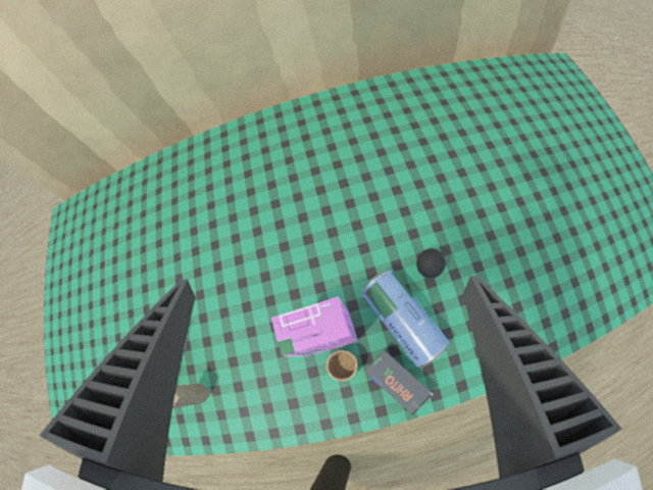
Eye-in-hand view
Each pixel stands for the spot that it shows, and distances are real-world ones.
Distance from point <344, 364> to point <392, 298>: 4.6 inches
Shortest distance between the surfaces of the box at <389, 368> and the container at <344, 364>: 0.3 inches
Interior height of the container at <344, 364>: 1.3 inches
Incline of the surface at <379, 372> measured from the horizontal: 0°
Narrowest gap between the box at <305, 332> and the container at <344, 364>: 0.3 inches
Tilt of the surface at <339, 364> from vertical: 90°
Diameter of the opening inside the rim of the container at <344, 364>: 1.4 inches
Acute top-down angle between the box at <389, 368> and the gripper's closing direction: 45°
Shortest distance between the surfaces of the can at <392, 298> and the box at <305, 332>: 1.2 inches
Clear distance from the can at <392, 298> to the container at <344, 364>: 2.3 inches
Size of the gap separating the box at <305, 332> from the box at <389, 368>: 1.4 inches
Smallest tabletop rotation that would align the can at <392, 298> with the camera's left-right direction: 55°
